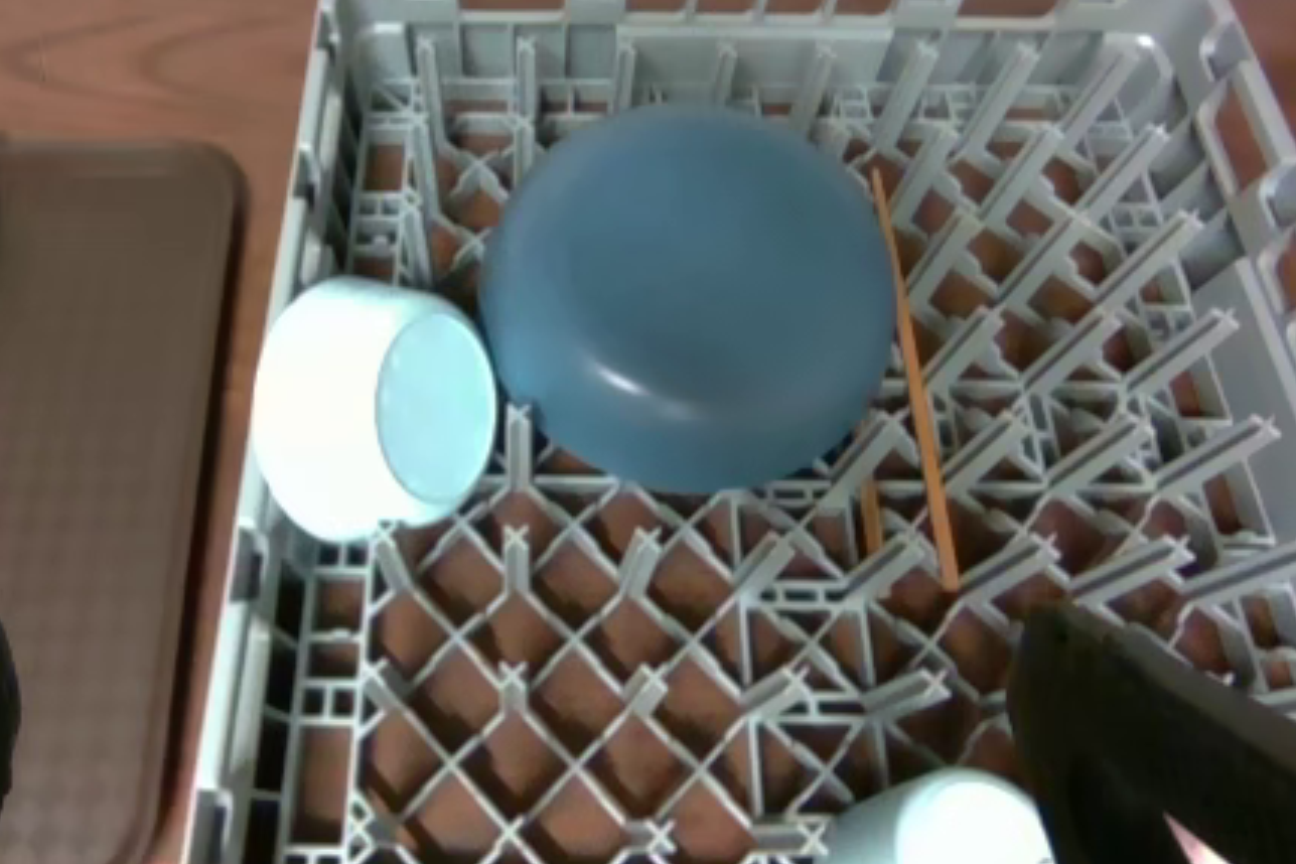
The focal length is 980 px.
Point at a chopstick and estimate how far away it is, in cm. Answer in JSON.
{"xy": [916, 370], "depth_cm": 49.7}
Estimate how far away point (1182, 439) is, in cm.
48.9
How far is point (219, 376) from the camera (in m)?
0.529
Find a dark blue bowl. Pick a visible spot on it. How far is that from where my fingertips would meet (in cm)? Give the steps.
Where the fingertips would meet: pixel (511, 690), depth ≈ 9.5 cm
Dark blue bowl: pixel (687, 270), depth ≈ 43.4 cm
Ahead = object depth - fingertip depth = 43.4 - 9.5 = 33.9 cm
Right of the fingertips ≈ 7.7 cm
Down from the fingertips ≈ -6.1 cm
Total distance = sqrt(ahead^2 + right^2 + down^2) = sqrt(33.9^2 + 7.7^2 + (-6.1)^2) = 35.3 cm
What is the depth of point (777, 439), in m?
0.422
